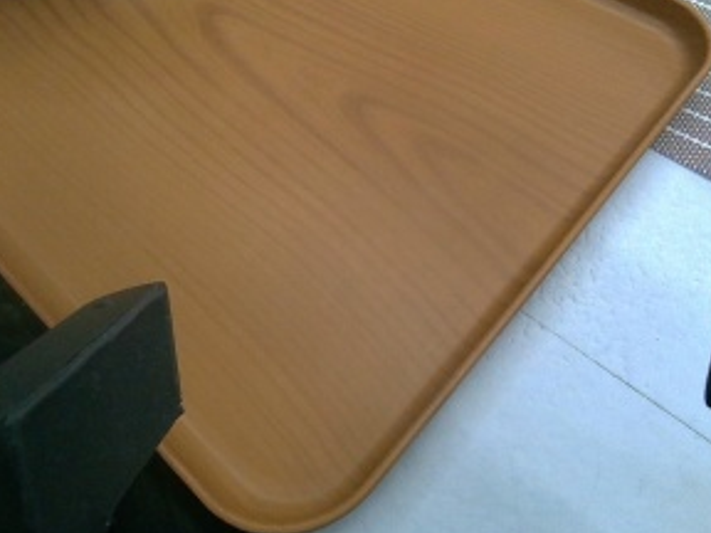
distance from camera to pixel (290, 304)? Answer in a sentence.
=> It's roughly 19.1 centimetres from the lens.
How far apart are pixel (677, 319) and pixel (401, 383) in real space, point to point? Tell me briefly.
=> About 9.6 centimetres apart.
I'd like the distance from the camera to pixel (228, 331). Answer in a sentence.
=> It's 18.9 centimetres away.
